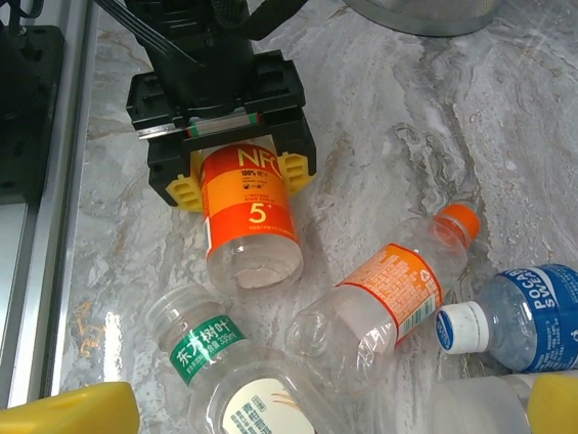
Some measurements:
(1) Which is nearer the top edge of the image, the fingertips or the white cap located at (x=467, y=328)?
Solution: The white cap located at (x=467, y=328)
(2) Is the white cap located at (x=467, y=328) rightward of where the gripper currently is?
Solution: Yes
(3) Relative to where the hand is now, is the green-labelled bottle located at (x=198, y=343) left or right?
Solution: Left
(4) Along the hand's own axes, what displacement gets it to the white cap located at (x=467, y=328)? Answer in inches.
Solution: Right: 3.2 in / down: 2.8 in / forward: 4.8 in
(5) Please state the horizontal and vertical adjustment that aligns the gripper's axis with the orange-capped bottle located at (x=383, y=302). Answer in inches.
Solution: Right: 1.1 in / down: 1.9 in
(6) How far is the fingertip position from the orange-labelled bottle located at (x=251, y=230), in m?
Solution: 0.148 m
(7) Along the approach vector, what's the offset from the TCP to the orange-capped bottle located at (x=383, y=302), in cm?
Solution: 11.4 cm
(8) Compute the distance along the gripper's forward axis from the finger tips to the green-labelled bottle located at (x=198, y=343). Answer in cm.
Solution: 9.9 cm
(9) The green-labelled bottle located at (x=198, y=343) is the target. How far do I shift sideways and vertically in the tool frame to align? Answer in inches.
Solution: Left: 2.7 in / down: 2.5 in
